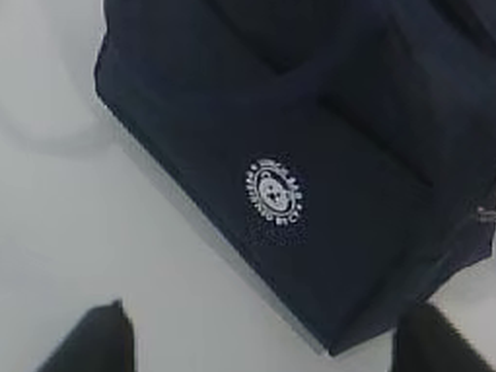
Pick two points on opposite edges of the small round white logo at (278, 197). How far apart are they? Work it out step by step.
Real size ≈ 3.2 cm
Edges: (251, 164), (297, 219)
Apparent size = sqrt((297 - 251)^2 + (219 - 164)^2) = 72 px
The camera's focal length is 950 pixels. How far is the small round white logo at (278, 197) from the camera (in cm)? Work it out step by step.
Distance from the camera = focal length * real size / apparent size = 950 * 3.2 / 72 = 42.2 cm
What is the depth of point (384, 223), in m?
0.39
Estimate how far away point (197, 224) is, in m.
0.50
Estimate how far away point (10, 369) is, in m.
0.44
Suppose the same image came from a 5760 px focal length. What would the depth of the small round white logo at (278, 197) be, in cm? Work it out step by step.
Distance from the camera = focal length * real size / apparent size = 5760 * 3.2 / 72 = 256.0 cm
